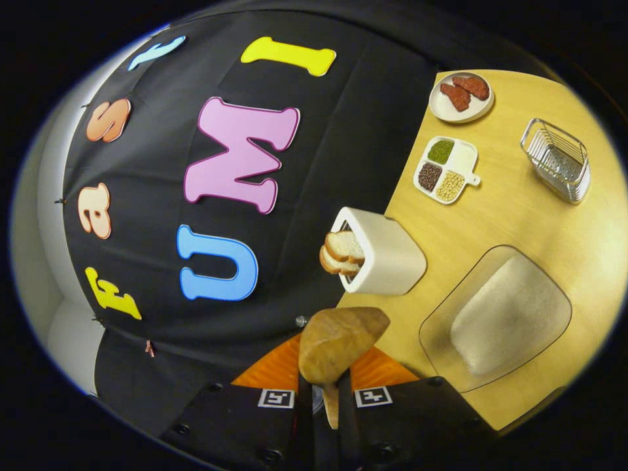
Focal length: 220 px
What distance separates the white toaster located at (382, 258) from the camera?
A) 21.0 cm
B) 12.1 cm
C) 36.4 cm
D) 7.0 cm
C) 36.4 cm
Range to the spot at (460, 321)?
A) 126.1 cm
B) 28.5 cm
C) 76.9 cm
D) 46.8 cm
B) 28.5 cm
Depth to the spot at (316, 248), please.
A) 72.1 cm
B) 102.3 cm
A) 72.1 cm
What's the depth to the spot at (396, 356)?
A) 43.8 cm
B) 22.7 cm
A) 43.8 cm
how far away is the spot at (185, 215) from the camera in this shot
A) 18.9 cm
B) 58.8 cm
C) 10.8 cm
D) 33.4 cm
B) 58.8 cm
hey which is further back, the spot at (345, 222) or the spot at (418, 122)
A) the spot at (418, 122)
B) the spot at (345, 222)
A) the spot at (418, 122)
